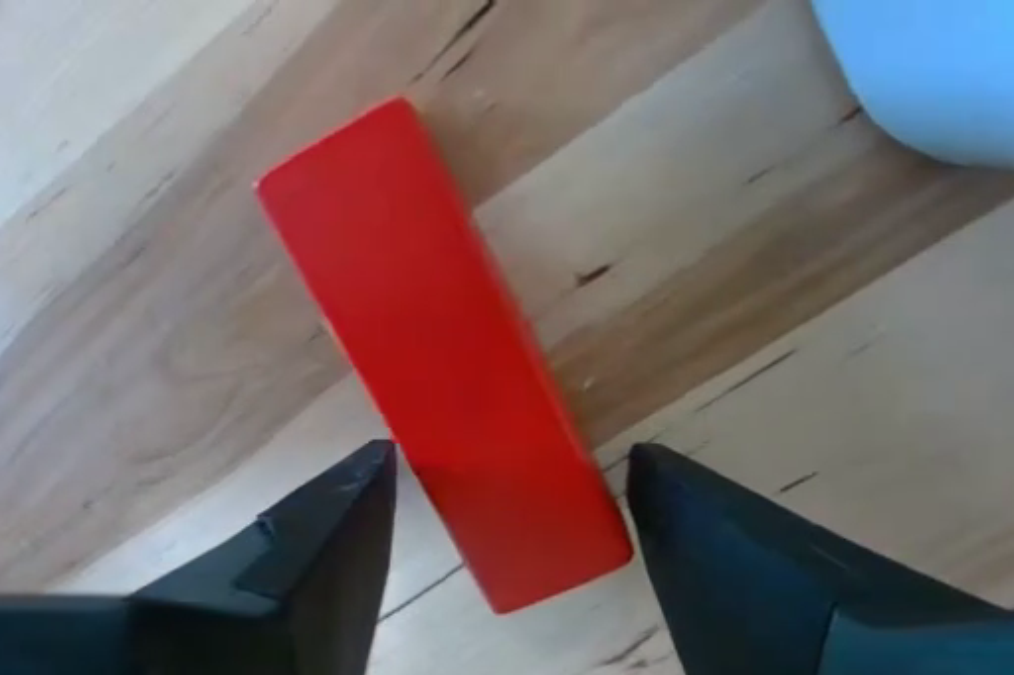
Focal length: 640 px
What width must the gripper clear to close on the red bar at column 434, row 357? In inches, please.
I'd say 0.9 in.

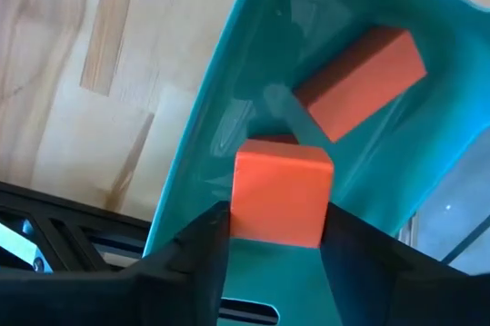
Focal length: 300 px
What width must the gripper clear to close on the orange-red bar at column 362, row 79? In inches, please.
I'd say 1.4 in.

